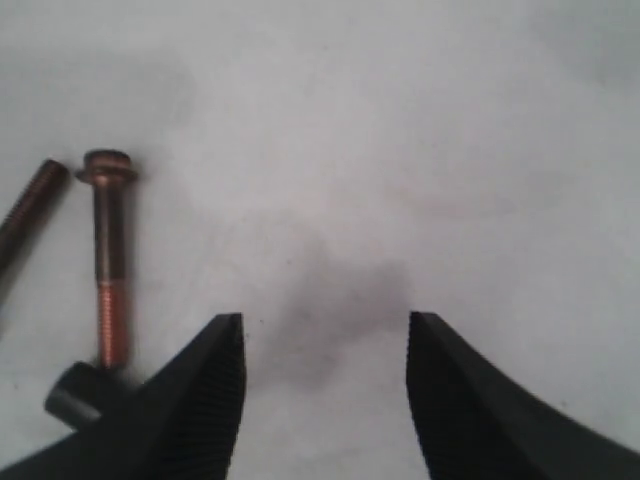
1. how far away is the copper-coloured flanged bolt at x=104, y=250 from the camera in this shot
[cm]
Close to 16.6 cm.
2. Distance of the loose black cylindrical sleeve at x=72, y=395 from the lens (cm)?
Around 15.2 cm.
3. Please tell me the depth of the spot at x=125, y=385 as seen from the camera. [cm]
That's 16.6 cm.
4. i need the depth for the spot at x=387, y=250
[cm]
Roughly 18.7 cm from the viewpoint.
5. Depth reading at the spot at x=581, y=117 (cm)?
About 20.6 cm.
